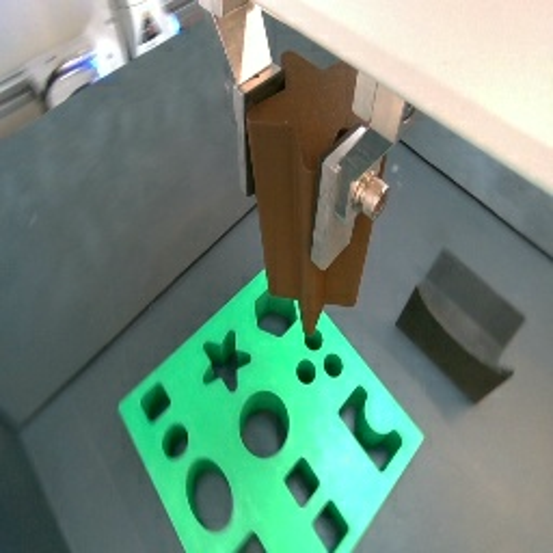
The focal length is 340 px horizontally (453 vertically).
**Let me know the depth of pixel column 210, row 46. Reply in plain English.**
The camera is 46.3 cm from pixel column 210, row 46.

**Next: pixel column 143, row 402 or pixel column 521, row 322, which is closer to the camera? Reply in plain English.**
Pixel column 143, row 402 is closer.

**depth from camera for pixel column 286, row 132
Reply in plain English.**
I'd say 13.2 cm.

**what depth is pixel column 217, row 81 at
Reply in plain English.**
Looks like 46.9 cm.

